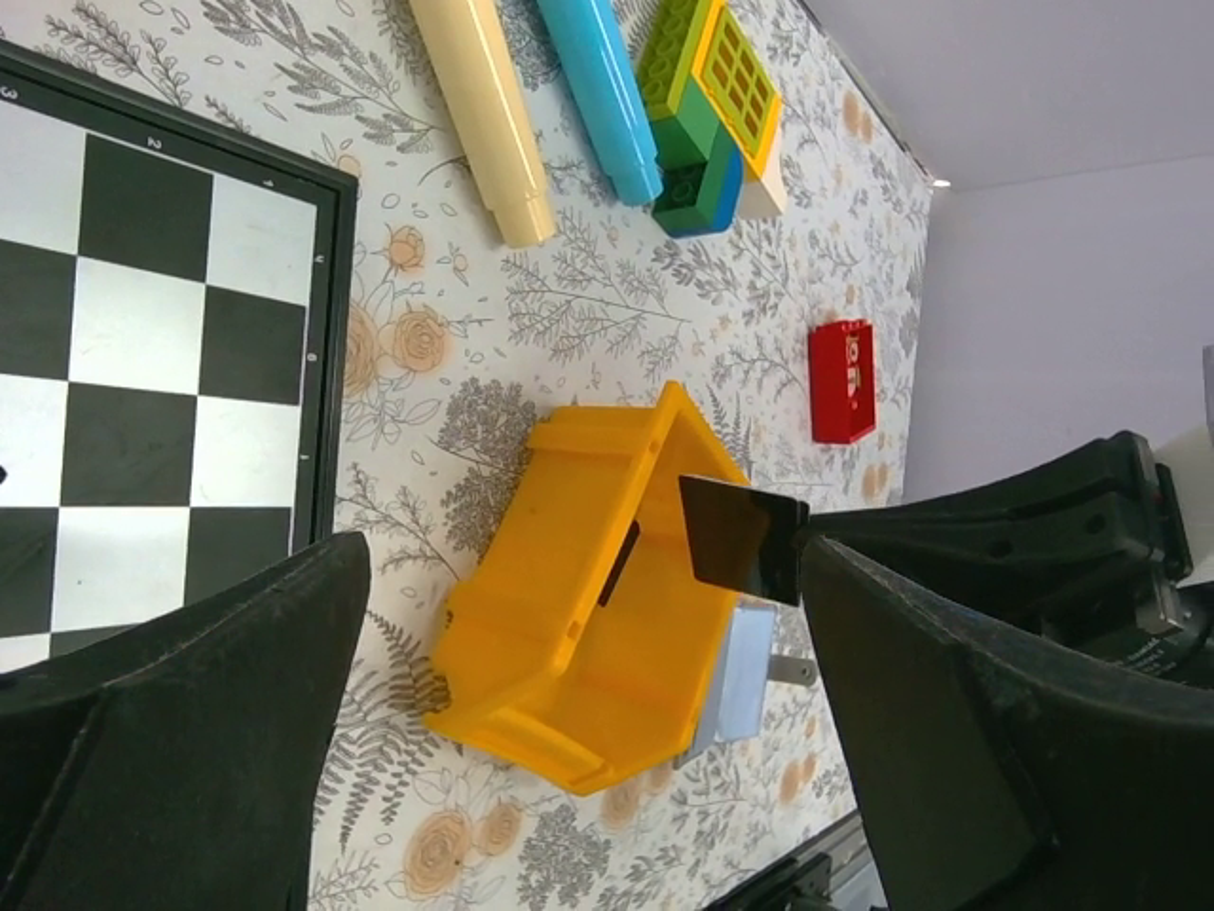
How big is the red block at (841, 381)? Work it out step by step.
Physical span ≈ 10.2 cm
Edge pixels: (840, 321), (844, 442)
Span in pixels = √((844 − 840)² + (442 − 321)²) = 121 px
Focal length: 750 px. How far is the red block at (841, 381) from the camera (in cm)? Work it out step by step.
Depth = focal length × physical span / span in pixels = 750 × 10.2 / 121 = 63.2 cm
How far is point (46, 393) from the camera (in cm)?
20.3
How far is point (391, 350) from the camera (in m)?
0.314
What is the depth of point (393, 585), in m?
0.322
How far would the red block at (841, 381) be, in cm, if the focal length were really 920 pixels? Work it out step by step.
Depth = focal length × physical span / span in pixels = 920 × 10.2 / 121 = 77.6 cm
